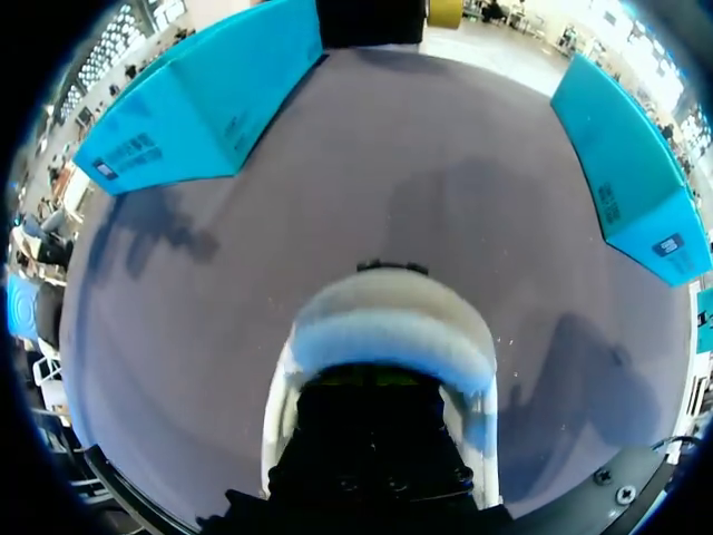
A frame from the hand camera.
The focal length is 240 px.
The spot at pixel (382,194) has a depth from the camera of 17.9 cm.
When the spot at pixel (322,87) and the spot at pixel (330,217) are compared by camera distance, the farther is the spot at pixel (322,87).
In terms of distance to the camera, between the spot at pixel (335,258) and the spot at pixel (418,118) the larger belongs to the spot at pixel (418,118).
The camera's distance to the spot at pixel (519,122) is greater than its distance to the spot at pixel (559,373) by 7.8 cm.
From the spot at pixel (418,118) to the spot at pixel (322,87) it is 13.9 cm.
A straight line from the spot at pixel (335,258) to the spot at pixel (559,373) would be 20.9 cm long.
